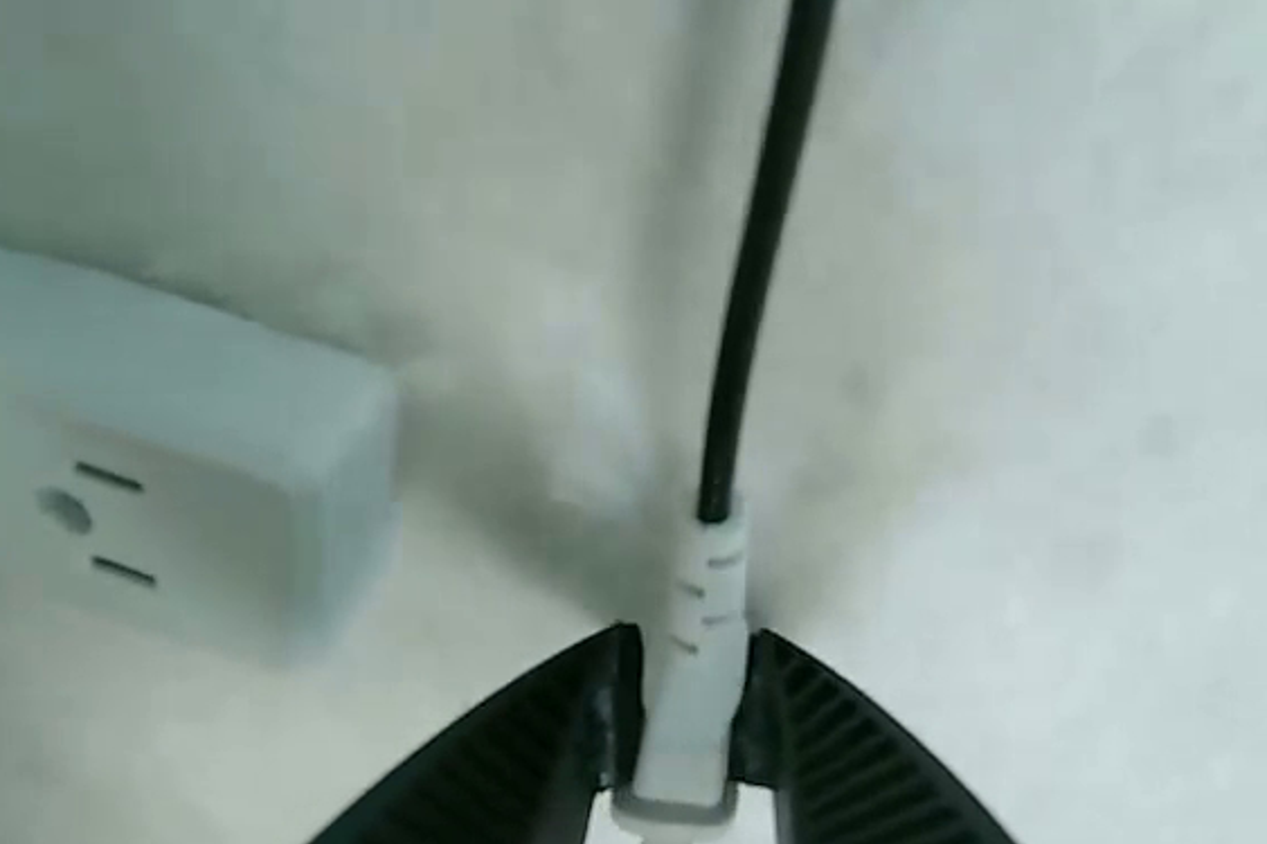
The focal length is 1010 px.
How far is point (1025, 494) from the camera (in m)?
0.105
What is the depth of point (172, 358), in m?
0.090
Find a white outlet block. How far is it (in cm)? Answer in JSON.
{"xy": [183, 464], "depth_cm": 8.5}
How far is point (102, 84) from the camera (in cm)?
9.0
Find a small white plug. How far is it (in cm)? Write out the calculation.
Position in the image: (678, 806)
Endpoints: (648, 675), (741, 694)
Size in pixels = √((741 − 648)² + (694 − 675)²) = 95 px
Real size ≈ 1.1 cm
Distance from the camera = focal length × real size ÷ size in pixels = 1010 × 1.1 ÷ 95 = 11.7 cm
